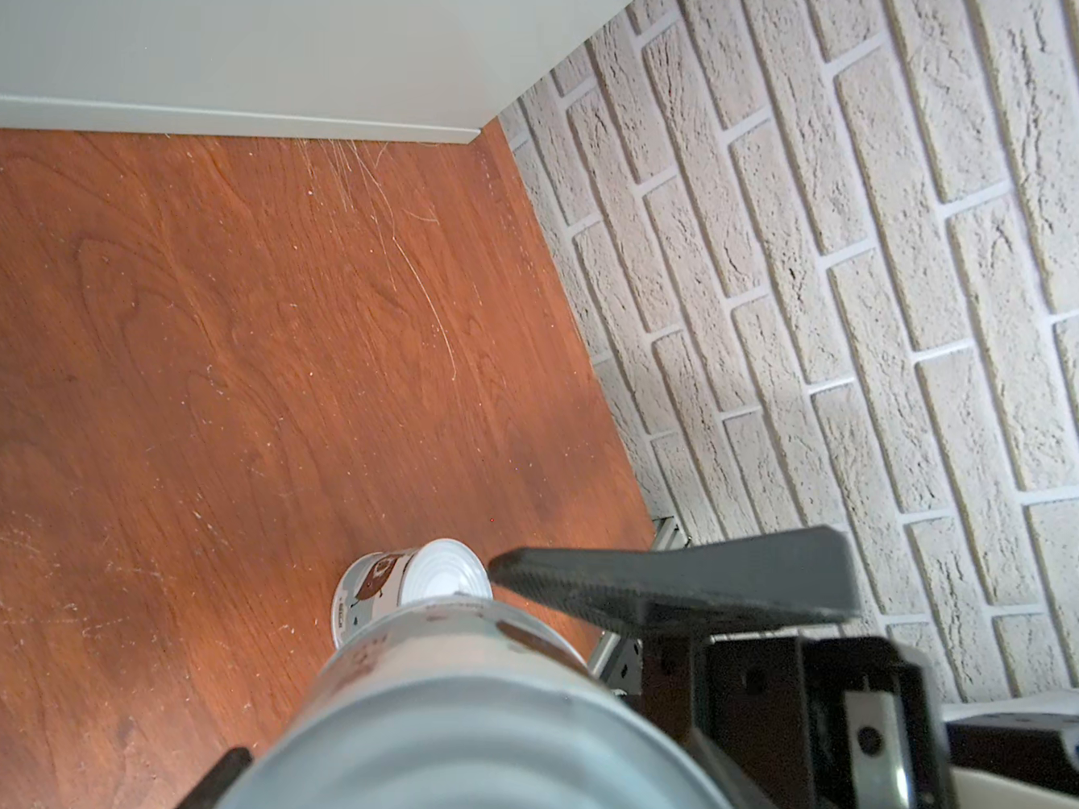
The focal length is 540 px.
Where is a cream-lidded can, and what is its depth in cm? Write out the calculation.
Position in the image: (438, 570)
Edges: (332, 608), (479, 560)
Size in pixels = sqrt((479 - 332)^2 + (608 - 560)^2) = 155 px
Physical size: about 8.9 cm
Distance = focal length * physical size / size in pixels = 540 * 8.9 / 155 = 31.0 cm
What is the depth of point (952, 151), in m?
0.458
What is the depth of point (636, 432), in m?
0.712
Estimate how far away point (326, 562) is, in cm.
32.5
